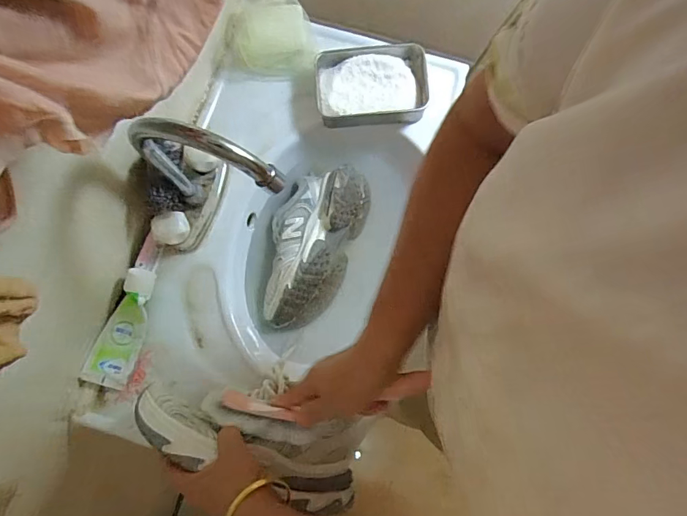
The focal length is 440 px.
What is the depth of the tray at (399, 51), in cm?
60.3
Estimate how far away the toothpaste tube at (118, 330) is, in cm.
53.5
